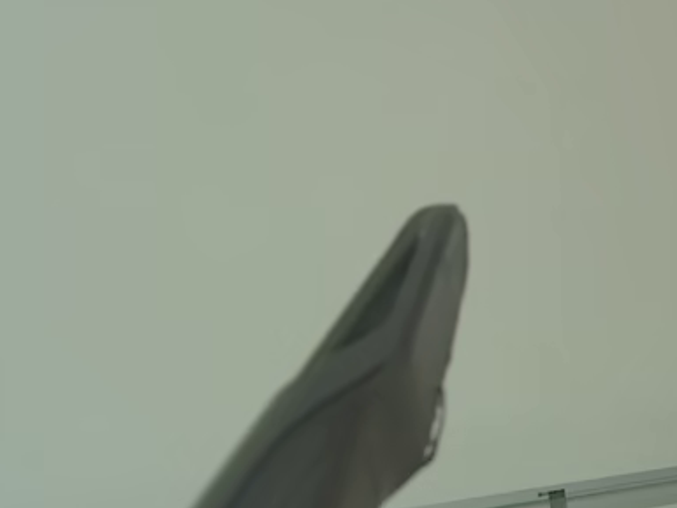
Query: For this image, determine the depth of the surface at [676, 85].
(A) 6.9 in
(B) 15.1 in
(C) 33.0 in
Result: (C)
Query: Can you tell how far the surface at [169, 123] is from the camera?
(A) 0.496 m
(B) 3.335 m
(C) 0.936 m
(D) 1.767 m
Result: (C)
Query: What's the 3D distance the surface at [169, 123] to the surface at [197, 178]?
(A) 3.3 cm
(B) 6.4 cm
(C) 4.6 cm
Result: (B)
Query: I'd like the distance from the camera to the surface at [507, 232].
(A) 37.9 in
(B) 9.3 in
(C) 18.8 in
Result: (A)
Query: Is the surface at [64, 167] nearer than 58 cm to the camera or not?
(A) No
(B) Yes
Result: (A)
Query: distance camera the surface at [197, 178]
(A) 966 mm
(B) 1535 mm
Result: (A)
